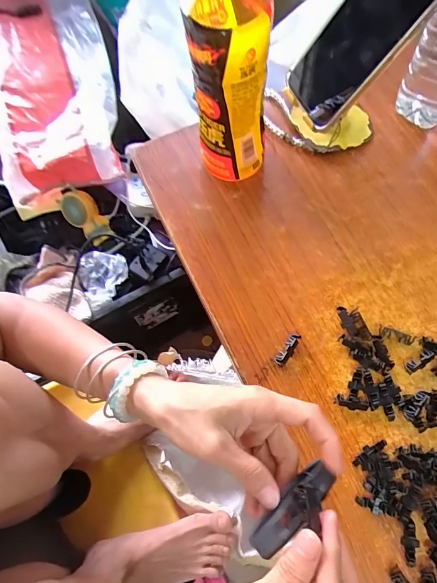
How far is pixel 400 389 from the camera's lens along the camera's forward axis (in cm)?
30.9

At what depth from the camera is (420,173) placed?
423 millimetres

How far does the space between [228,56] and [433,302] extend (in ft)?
0.933

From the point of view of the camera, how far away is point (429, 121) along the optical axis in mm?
450

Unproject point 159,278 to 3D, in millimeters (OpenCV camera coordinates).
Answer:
(-110, -15, 713)

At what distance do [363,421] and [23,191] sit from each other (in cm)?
76.5

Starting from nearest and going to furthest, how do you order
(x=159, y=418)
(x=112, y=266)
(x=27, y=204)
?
(x=159, y=418)
(x=112, y=266)
(x=27, y=204)

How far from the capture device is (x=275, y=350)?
0.339m

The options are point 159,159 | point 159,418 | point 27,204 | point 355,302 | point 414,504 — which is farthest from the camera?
point 27,204

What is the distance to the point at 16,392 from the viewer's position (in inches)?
10.21

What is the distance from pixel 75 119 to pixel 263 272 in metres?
0.596

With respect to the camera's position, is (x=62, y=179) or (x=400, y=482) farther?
(x=62, y=179)

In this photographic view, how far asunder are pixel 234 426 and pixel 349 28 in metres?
0.391

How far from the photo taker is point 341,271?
1.222 feet

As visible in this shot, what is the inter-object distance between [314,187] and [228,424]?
29.6cm

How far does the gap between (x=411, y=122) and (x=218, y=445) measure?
45.2cm

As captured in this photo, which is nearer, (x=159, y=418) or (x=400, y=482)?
(x=159, y=418)

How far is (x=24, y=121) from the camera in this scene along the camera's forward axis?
2.513 feet

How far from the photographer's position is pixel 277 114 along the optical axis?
46.8cm

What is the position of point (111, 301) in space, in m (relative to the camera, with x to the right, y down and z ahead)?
(-0.204, 0.029, 0.714)

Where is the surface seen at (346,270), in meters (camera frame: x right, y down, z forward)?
(0.137, -0.018, 0.373)

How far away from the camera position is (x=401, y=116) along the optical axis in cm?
46.0
